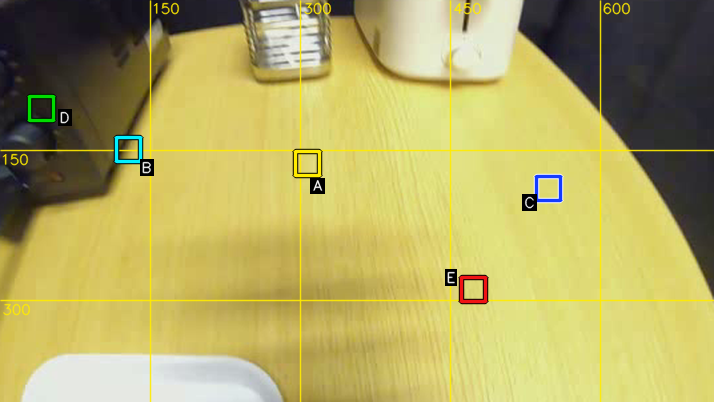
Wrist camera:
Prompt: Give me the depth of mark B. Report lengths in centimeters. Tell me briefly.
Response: 34.2cm.

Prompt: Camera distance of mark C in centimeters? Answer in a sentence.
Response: Mark C sits about 32.0cm away.

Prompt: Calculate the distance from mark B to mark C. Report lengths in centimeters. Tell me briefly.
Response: Close to 35.3cm.

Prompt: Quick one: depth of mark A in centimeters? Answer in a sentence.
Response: Its depth is about 33.2cm.

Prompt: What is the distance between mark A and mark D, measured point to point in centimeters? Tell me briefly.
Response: Roughly 20.2cm.

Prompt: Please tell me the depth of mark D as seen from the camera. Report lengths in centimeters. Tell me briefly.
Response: 21.4cm or so.

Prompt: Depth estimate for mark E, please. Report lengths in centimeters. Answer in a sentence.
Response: I'd estimate 25.4cm.

